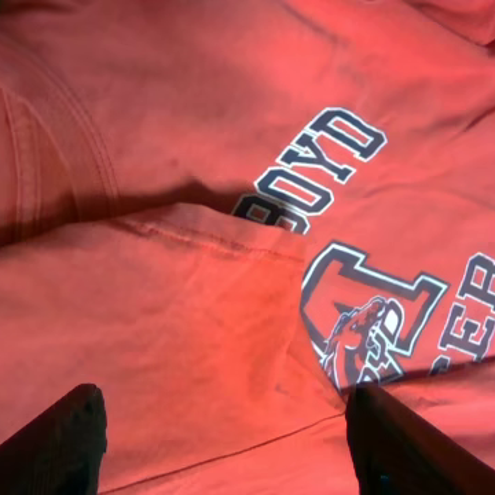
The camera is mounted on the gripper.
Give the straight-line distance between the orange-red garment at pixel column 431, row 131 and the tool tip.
9.4 inches
